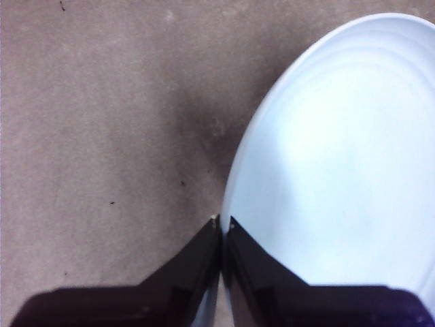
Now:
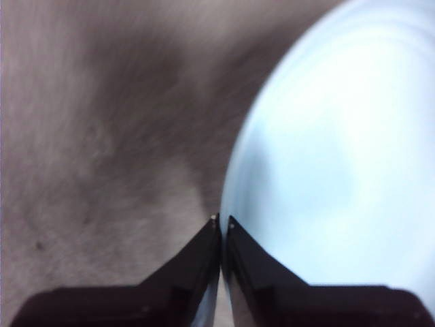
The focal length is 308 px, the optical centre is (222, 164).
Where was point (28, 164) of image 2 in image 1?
[177, 140]
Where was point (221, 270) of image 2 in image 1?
on the gripper
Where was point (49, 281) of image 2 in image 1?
[185, 204]
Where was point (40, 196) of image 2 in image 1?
[182, 157]
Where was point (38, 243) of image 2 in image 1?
[180, 183]
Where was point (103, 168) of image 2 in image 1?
[217, 143]
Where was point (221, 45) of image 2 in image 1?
hidden
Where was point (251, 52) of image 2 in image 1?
hidden
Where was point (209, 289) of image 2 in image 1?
on the gripper
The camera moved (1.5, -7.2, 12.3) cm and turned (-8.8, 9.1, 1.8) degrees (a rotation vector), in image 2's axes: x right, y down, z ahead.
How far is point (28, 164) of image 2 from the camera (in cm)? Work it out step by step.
Match in image 1: (177, 140)
Lens distortion: small
Corrected for the turn = (177, 140) rotated by (8.8, -9.1, -1.8) degrees = (122, 92)
Shift in x = 122 - 28 = 94 px
Pixels from centre = 122 - 222 = -100 px
Depth = (focal length * move right - pixels from centre * move ahead) / shift = (308 * 1.5 - (-100) * 12.3) / 94 = (462 - (-1230)) / 94 = 1692 / 94 = 18.0 cm
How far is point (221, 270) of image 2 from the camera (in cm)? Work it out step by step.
Match in image 1: it moves with the camera, so can't triangulate
Estimated depth: about 12.4 cm
